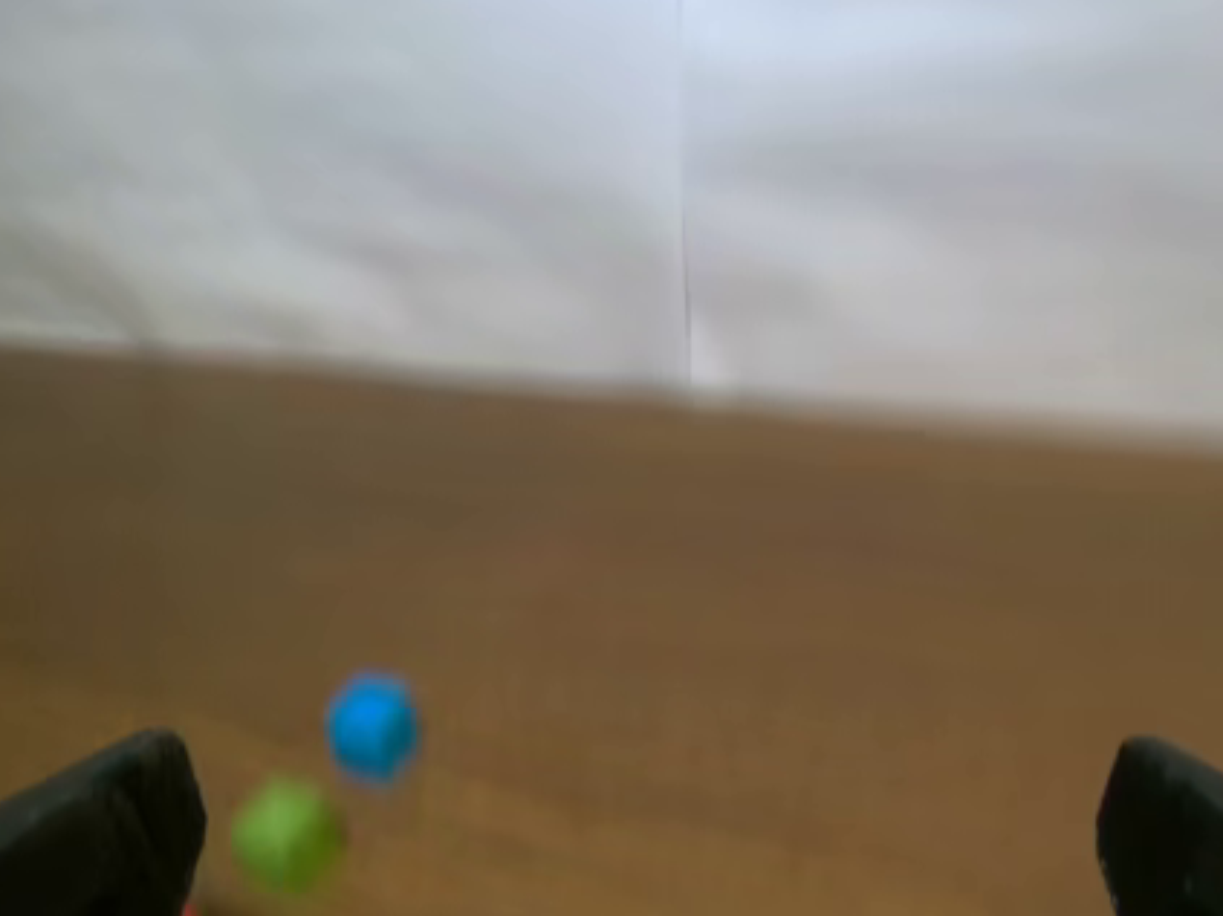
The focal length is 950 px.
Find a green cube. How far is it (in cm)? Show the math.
Pixel: (284, 833)
Edge pixels: (252, 799), (323, 871)
Size in the image = sqrt((323 - 252)^2 + (871 - 799)^2) = 101 px
Real size: about 3.8 cm
Depth = focal length * real size / size in the image = 950 * 3.8 / 101 = 35.7 cm
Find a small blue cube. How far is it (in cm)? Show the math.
Pixel: (368, 715)
Edge pixels: (372, 674), (372, 781)
Size in the image = 781 - 674 = 107 px
Real size: about 4.5 cm
Depth = focal length * real size / size in the image = 950 * 4.5 / 107 = 40.0 cm
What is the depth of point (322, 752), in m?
0.413
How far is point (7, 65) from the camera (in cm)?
77.0
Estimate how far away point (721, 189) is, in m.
0.619
